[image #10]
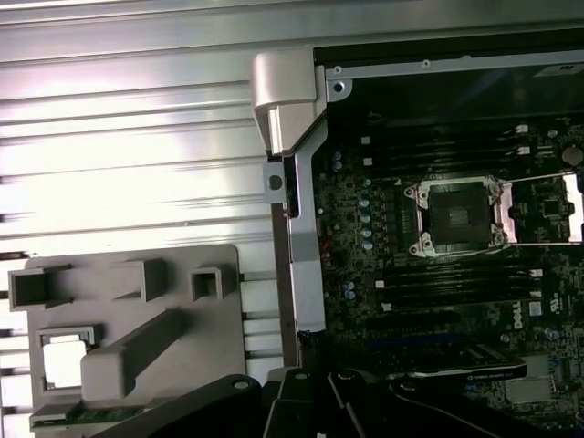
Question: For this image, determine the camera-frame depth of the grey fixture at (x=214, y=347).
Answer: 36.2 centimeters from the camera.

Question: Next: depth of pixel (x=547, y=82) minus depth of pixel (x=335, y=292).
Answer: Looks like -8.7 centimeters.

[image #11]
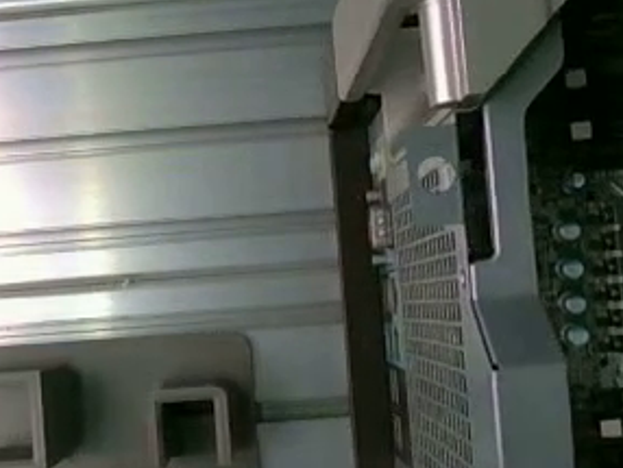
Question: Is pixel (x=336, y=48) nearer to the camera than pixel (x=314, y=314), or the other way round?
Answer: Looks like pixel (x=336, y=48).

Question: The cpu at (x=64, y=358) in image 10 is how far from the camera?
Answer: Its depth is about 34.8 centimeters.

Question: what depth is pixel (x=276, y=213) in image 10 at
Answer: 34.8 centimeters.

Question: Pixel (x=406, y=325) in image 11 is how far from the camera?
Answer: Looks like 30.4 centimeters.

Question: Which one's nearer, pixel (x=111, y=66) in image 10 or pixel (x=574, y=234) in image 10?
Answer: Pixel (x=574, y=234) in image 10, it seems.

